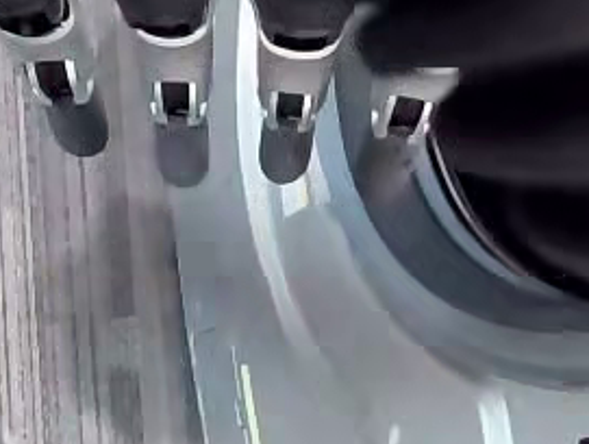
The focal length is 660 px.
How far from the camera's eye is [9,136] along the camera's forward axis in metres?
0.593

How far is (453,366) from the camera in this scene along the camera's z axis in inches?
12.31

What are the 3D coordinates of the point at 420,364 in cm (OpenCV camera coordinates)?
(6.4, 7.3, 33.1)

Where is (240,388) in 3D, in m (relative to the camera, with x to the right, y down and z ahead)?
(-0.046, 0.140, 0.542)

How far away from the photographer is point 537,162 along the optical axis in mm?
72

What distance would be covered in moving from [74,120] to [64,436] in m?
0.487

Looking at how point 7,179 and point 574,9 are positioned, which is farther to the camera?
point 7,179

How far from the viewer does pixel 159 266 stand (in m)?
0.625

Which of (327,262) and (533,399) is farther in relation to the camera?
(327,262)

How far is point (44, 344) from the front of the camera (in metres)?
0.573

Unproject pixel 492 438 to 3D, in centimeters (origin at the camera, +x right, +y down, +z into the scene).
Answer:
(9.0, 9.9, 29.3)

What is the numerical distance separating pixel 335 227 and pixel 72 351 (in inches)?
12.66

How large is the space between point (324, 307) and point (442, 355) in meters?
0.096

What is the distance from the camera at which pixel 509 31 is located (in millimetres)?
62

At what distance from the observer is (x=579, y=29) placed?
0.189 feet

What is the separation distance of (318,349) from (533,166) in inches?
13.57

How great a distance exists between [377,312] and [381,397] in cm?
4.7

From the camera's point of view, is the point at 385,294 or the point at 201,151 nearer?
the point at 201,151

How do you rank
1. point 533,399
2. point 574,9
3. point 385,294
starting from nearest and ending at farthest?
point 574,9 < point 533,399 < point 385,294

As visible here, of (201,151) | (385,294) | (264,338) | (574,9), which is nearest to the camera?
(574,9)

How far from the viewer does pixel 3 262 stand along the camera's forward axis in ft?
1.877

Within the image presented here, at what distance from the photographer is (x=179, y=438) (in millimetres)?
606

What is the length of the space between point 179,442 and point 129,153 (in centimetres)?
27.7
